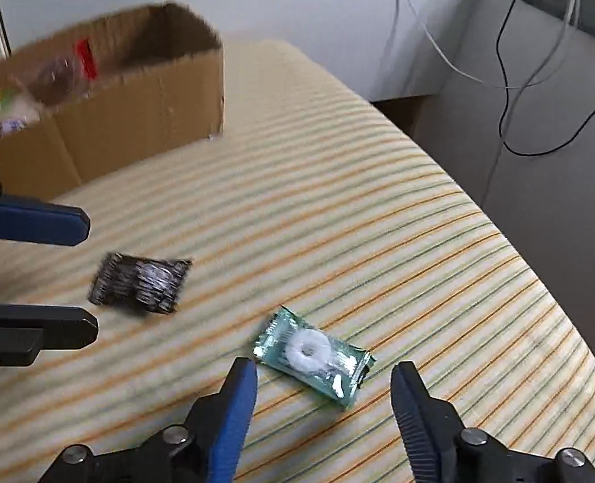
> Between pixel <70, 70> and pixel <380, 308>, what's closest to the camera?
Pixel <380, 308>
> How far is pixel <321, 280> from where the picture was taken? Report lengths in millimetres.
162 millimetres
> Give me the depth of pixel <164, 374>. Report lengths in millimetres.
130 millimetres
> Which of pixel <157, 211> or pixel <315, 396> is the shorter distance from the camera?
Pixel <315, 396>
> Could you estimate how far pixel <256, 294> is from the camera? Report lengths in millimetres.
155 millimetres
